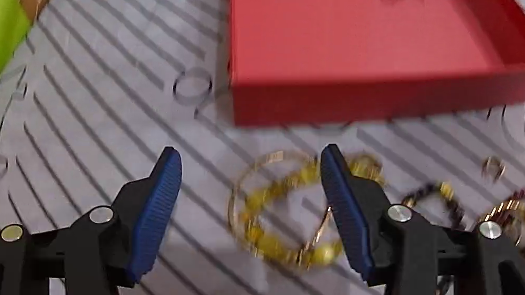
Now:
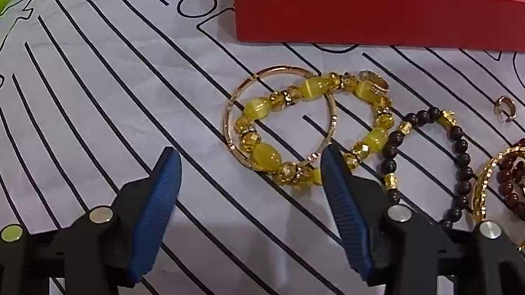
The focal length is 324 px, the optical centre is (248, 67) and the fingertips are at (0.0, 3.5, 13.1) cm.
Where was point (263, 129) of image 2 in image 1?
[266, 219]
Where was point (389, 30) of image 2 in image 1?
[383, 106]
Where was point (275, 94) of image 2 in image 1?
[275, 184]
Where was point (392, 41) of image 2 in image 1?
[387, 114]
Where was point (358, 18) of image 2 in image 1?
[352, 101]
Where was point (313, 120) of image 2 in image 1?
[312, 203]
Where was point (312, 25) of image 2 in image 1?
[307, 110]
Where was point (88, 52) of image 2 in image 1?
[88, 139]
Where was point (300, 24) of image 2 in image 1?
[295, 110]
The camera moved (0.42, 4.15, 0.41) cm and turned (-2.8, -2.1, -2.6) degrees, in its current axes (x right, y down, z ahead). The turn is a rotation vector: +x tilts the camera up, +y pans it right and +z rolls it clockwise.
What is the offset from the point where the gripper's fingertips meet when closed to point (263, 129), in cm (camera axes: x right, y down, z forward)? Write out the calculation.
Same point in image 1: (266, 219)
Lens distortion: too large to triangulate
Depth ≈ 15.9 cm
Right of the camera = (x - centre x) · depth / focal length = (263 - 248) · 15.9 / 324 = 0.7 cm
Down from the camera = (y - centre y) · depth / focal length = (129 - 67) · 15.9 / 324 = 3.0 cm
Offset = (right, down, depth) - fingertips = (0.7, 3.0, 15.9) - (0.0, 3.5, 13.1) = (0.7, -0.5, 2.8) cm
Is that point where the fingertips would close? no
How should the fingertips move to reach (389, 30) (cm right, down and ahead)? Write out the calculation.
Same point in image 1: (383, 106)
Lens distortion: too large to triangulate
Depth ≈ 17.3 cm
Right of the camera ≈ 8.1 cm
Down from the camera ≈ -2.1 cm
Offset = (right, down, depth) - fingertips = (8.1, -2.1, 17.3) - (0.0, 3.5, 13.1) = (8.1, -5.6, 4.2) cm
Is that point where the fingertips would close? no
